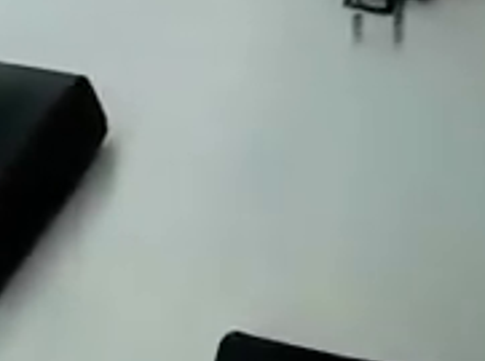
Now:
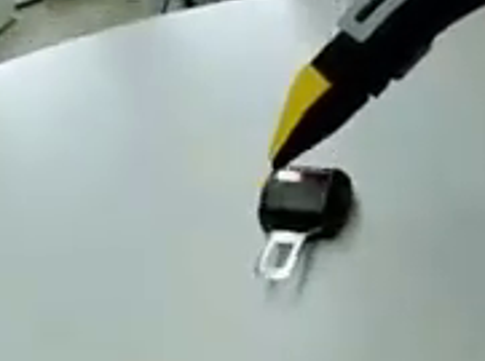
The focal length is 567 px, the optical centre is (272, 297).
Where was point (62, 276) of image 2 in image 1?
out of view
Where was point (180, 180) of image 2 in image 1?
out of view
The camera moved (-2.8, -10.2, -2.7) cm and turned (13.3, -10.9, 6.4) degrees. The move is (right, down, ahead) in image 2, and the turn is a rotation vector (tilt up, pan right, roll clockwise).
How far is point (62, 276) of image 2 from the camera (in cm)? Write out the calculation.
Match in image 1: out of view, so can't triangulate
Depth by eye ≈ 36.7 cm
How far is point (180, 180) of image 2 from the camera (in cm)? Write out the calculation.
Match in image 1: out of view, so can't triangulate
Depth by eye ≈ 40.7 cm
